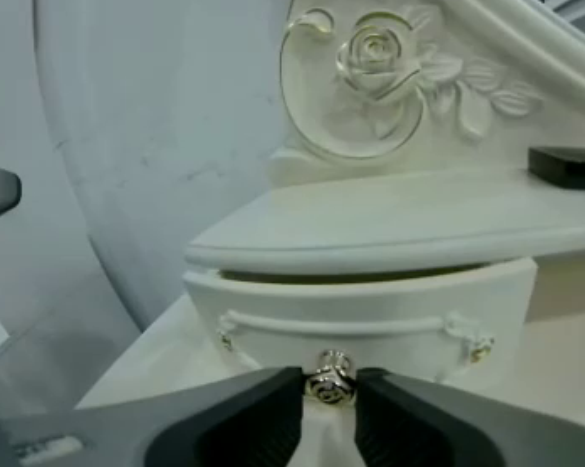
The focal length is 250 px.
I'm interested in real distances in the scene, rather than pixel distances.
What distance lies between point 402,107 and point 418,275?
0.146 m

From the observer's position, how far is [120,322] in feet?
1.779

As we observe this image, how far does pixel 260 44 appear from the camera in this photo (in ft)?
0.762

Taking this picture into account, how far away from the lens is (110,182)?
15.92 inches

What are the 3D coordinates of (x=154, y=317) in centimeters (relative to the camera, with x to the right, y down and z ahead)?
(-31.8, 18.8, 54.0)

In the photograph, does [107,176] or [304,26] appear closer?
[304,26]

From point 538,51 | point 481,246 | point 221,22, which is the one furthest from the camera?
point 221,22

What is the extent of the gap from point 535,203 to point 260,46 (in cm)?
27.7

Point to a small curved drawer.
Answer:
(363,304)

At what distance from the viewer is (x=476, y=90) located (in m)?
0.153

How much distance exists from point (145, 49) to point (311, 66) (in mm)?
251

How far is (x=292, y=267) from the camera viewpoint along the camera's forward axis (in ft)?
0.360

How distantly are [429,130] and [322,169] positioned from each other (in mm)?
98

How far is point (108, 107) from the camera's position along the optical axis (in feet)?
1.117

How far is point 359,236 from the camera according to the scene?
108mm

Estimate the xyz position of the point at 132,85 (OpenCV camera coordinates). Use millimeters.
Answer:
(-231, -206, 309)

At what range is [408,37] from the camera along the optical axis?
0.148 metres

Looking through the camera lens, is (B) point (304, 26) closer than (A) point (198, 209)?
Yes
